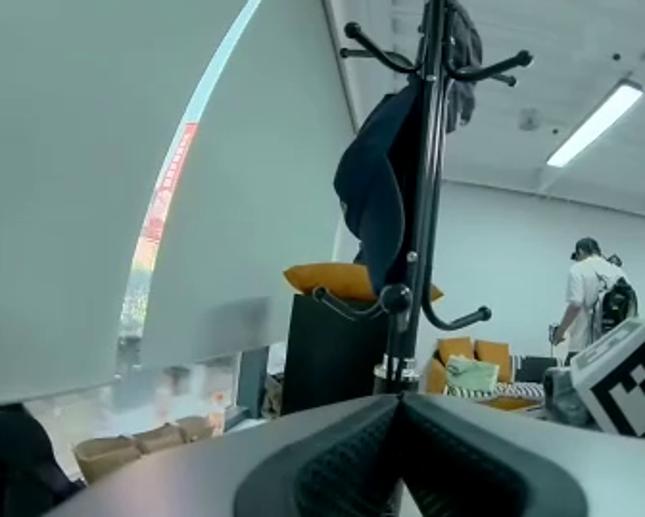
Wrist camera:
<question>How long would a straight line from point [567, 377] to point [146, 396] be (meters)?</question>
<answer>approx. 1.418 meters</answer>
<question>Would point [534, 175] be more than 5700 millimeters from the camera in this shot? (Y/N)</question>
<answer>N</answer>
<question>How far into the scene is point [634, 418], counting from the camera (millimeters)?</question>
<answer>approx. 86 millimeters</answer>
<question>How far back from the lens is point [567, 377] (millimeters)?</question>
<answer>approx. 146 millimeters</answer>
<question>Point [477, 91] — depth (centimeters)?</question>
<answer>approx. 198.9 centimeters</answer>
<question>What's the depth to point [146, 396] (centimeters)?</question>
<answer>approx. 111.5 centimeters</answer>
